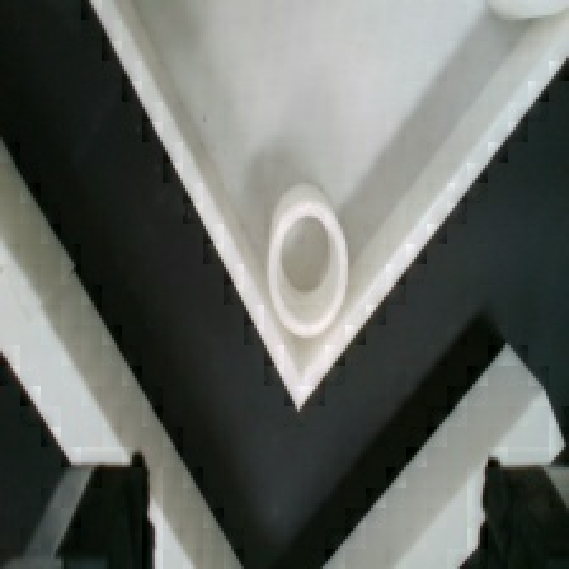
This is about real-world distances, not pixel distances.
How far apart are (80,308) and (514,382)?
0.20 meters

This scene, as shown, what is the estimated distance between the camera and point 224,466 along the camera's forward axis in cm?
20.3

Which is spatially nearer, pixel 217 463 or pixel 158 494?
pixel 158 494

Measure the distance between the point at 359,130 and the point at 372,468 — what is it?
0.10 m

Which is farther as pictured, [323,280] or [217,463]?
[217,463]

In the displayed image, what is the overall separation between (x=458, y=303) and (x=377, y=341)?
0.132 feet

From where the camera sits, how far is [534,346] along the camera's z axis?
0.20 m

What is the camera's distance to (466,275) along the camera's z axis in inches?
7.58

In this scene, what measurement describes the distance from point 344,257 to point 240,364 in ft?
0.21

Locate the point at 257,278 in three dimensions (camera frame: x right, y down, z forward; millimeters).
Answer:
(-13, 0, 167)

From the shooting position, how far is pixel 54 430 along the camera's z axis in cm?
16.6

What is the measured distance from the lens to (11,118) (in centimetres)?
17.1

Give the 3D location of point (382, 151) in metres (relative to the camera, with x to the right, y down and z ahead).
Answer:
(0.042, -0.032, 0.179)

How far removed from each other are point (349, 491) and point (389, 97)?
113mm

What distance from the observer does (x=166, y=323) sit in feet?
0.62

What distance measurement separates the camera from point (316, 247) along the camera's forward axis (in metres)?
0.18

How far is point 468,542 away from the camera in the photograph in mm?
186

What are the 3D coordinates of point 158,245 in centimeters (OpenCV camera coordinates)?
(-5.9, -0.9, 18.3)

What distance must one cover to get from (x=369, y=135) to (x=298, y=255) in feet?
0.14

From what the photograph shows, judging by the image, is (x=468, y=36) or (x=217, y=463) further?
(x=217, y=463)

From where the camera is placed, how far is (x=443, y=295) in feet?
0.64
